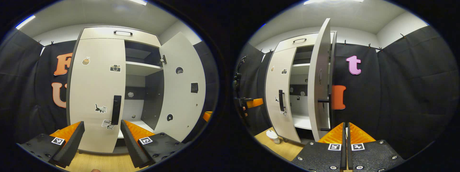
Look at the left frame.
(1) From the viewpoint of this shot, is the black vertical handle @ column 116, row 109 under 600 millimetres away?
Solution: yes
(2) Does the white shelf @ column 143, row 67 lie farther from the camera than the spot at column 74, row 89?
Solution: yes
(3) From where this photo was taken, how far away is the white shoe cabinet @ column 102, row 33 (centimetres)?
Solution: 37.0 centimetres or so.
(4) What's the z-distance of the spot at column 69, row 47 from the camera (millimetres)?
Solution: It's roughly 789 millimetres from the lens.
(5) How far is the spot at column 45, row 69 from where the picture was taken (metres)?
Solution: Looks like 0.697 metres.
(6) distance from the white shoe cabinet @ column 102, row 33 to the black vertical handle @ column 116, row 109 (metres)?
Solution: Estimated: 0.494 metres.
